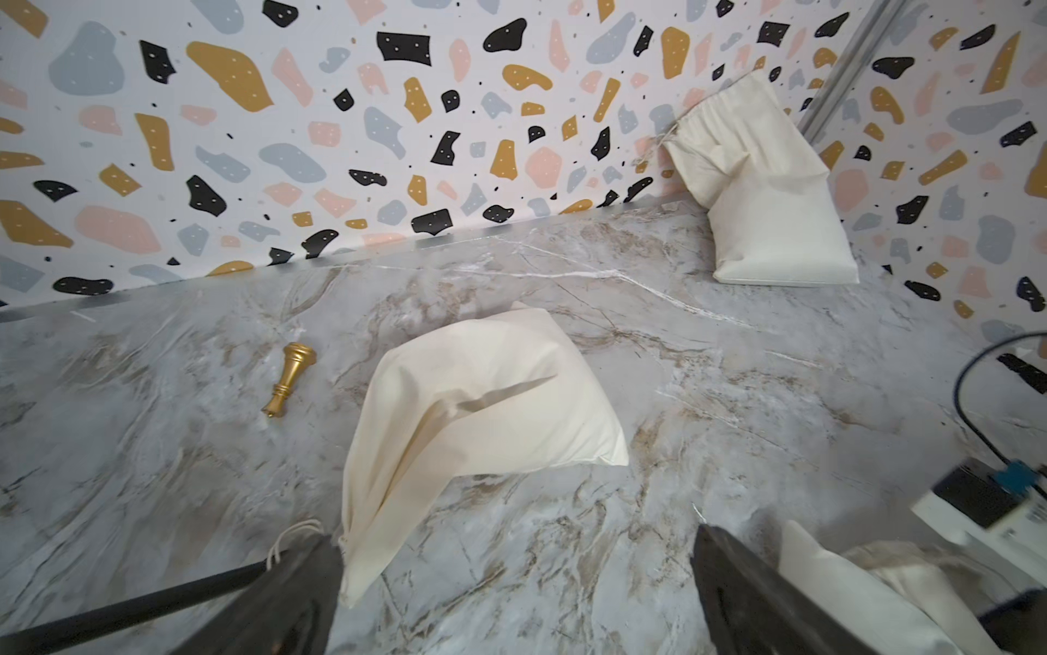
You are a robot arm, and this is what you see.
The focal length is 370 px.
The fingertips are 227 millimeters off the work surface.
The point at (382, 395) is 75 millimeters above the work surface.
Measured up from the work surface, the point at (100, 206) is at 93 millimeters.
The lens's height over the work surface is 333 millimeters.
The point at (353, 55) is 195 millimeters above the work surface.
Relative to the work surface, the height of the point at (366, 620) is 0 millimeters.
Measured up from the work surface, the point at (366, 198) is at 58 millimeters.
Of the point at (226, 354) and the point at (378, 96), the point at (226, 354) is lower.
